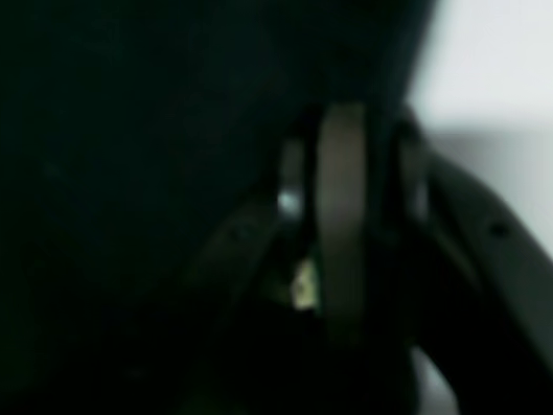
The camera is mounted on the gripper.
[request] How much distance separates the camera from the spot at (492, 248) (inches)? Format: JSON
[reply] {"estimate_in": 3.0}
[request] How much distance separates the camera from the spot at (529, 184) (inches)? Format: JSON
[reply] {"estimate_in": 4.4}
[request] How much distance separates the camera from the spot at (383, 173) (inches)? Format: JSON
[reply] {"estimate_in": 4.0}
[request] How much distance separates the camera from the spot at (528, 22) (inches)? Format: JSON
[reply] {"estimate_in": 4.2}
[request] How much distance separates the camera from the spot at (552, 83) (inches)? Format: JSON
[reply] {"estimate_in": 4.1}
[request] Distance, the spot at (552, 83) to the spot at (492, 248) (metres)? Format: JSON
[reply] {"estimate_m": 0.049}
